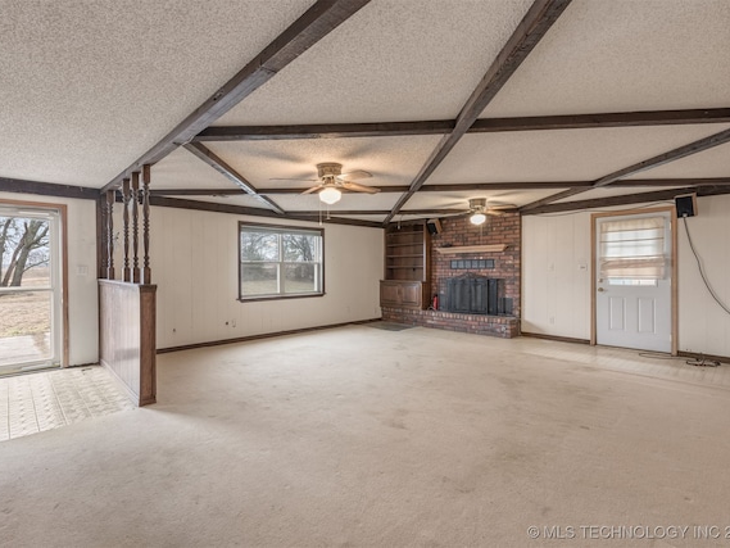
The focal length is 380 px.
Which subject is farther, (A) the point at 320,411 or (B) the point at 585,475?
(A) the point at 320,411

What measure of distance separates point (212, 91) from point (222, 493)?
227 centimetres

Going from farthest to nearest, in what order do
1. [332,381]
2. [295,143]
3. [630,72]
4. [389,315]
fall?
[389,315] → [332,381] → [295,143] → [630,72]

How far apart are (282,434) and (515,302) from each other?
5341 mm

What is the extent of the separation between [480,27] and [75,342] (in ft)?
17.9

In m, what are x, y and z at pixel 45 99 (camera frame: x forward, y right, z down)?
(2.23, -1.92, -1.05)

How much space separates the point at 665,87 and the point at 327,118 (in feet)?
6.73

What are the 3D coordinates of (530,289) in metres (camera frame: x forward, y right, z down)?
(6.84, 2.89, 0.27)

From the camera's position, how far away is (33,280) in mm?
4682

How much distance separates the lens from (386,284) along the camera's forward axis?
8.66m

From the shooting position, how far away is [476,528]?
186cm

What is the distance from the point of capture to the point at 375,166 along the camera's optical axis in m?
3.93

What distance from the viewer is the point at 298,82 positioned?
2.14 meters

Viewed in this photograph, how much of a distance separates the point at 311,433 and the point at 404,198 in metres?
3.72

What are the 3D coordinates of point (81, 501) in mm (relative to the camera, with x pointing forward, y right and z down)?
(1997, -1519, 1214)

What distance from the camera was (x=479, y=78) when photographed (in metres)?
2.17

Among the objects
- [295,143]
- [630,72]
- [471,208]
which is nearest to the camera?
[630,72]

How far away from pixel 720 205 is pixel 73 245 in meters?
8.19

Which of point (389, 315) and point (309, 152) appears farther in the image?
point (389, 315)

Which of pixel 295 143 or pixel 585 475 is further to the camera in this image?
pixel 295 143

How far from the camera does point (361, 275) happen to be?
8.39 meters

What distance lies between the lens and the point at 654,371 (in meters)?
4.62

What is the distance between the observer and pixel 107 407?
11.0ft
